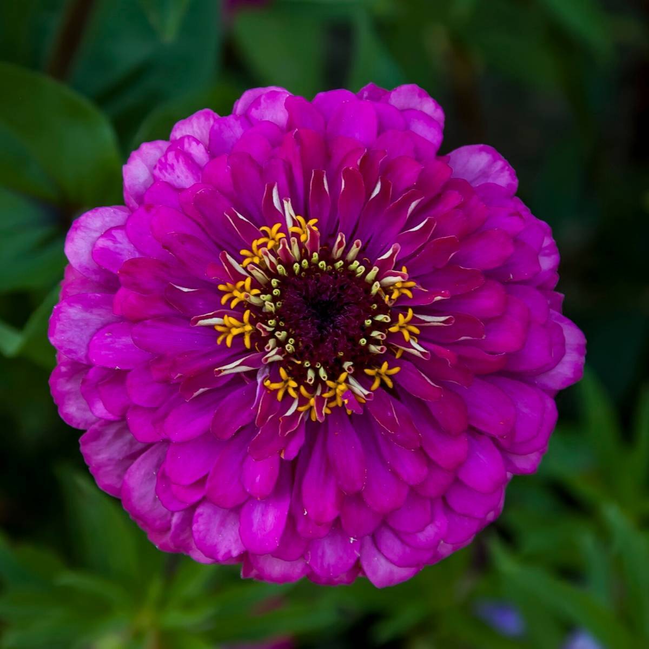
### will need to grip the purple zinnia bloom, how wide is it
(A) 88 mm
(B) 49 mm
(A) 88 mm

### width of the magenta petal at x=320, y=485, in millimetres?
6 mm

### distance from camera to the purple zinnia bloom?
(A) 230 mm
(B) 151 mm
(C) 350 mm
(A) 230 mm

